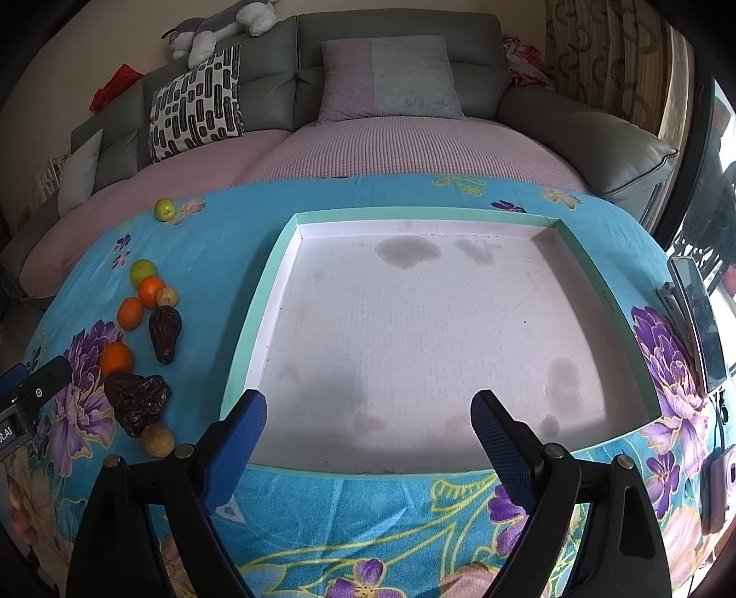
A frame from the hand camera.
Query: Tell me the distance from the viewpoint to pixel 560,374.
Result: 169 mm
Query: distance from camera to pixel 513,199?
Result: 326 mm
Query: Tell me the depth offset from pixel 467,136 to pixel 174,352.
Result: -287 mm
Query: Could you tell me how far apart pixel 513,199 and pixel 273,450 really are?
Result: 395 mm
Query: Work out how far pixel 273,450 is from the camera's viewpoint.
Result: 155 mm
